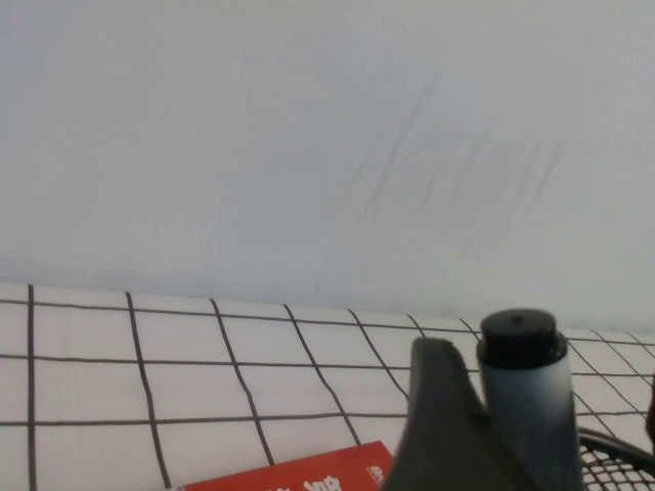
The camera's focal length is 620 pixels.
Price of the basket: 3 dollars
What depth does the camera see the spot near 522,393 at in m?
Answer: 0.111
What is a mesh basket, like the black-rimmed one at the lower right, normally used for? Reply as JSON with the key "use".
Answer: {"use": "holding or storing items"}
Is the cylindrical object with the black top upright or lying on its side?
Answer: Upright
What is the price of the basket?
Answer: The basket costs 3 dollars.
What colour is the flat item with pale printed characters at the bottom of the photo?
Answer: Red
